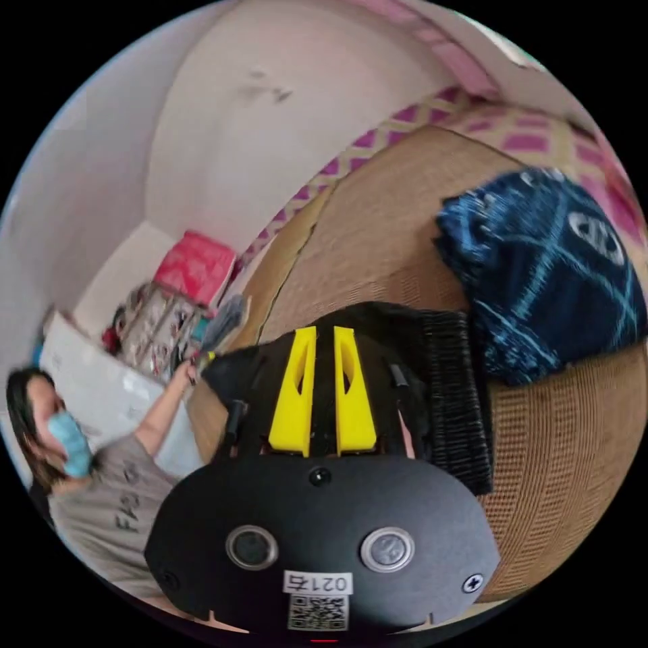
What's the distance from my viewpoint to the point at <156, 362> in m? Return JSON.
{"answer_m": 2.35}
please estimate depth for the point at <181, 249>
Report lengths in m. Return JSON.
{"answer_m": 2.39}
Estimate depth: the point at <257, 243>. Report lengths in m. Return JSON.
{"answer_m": 2.55}
